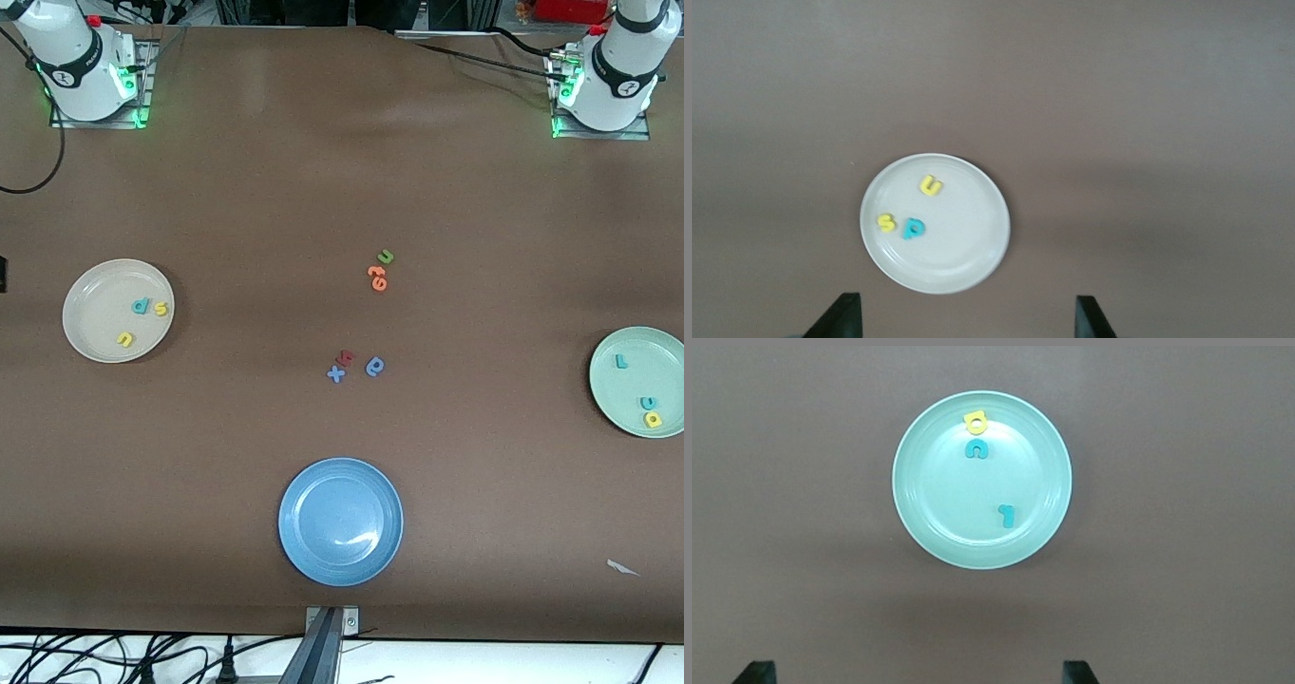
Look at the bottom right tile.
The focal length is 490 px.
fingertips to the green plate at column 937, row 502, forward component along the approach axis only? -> About 15.5 inches, forward only.
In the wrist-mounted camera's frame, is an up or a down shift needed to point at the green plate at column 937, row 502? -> Up from the camera's view.
